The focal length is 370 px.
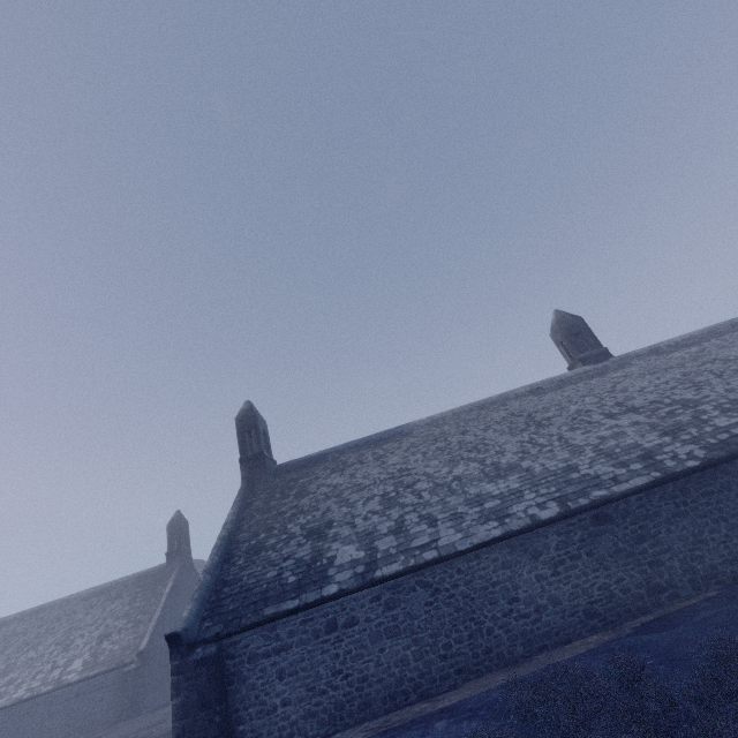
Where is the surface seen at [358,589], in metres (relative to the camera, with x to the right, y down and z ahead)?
(-0.31, 6.25, 10.45)

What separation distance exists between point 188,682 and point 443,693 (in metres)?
6.57

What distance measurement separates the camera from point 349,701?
9445 mm

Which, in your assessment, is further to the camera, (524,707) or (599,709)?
(524,707)

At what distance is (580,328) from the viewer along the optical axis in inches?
841

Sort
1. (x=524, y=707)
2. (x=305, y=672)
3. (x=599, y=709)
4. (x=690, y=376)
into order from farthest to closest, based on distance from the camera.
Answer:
(x=690, y=376) → (x=305, y=672) → (x=524, y=707) → (x=599, y=709)

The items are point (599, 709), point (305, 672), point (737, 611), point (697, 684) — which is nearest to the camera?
point (697, 684)

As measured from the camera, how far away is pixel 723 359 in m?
17.1

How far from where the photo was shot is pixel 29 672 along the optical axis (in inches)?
983

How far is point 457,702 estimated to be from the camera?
27.6ft

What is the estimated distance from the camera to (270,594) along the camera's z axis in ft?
36.3

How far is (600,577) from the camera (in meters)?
10.2

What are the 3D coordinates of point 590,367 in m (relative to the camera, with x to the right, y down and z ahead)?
(12.03, -0.09, 20.00)

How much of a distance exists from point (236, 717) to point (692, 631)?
10.9 m

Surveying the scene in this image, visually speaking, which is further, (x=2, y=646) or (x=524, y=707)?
(x=2, y=646)

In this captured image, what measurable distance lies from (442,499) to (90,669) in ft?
90.6

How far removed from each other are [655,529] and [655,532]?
0.22 feet

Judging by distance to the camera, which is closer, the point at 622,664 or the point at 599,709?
the point at 599,709

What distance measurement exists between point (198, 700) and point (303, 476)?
8527mm

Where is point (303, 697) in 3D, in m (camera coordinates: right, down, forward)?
(-1.69, 8.51, 9.57)

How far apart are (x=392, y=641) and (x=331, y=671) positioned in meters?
1.76

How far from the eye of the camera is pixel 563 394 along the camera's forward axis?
18.1 meters

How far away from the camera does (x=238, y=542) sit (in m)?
13.8
